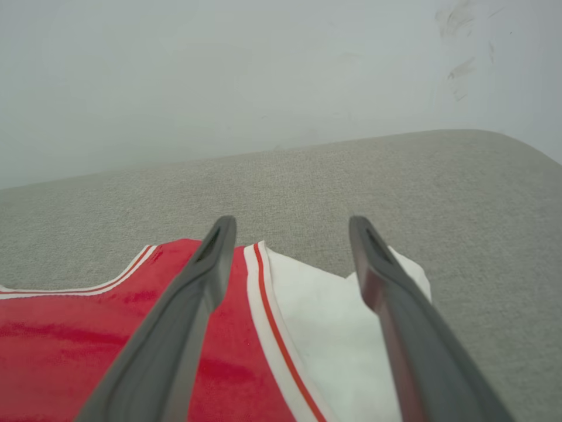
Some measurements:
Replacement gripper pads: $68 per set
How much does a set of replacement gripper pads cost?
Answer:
$68 per set
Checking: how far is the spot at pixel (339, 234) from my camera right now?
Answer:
About 9.2 inches.
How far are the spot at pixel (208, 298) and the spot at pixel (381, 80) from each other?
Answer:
About 21.0 inches.
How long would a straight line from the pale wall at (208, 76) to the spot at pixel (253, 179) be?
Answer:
About 11.0 inches.
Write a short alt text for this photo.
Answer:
Two grey gripper fingers reach over a red and white piece of fabric lying on a grey surface.
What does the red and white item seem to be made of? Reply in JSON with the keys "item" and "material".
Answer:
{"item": "red and white item", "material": "fabric"}
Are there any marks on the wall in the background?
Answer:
Yes, there are some faint brownish smudges on the wall toward the upper right.
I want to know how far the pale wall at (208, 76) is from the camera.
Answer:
About 19.4 inches.
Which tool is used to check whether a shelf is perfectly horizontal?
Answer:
A spirit level
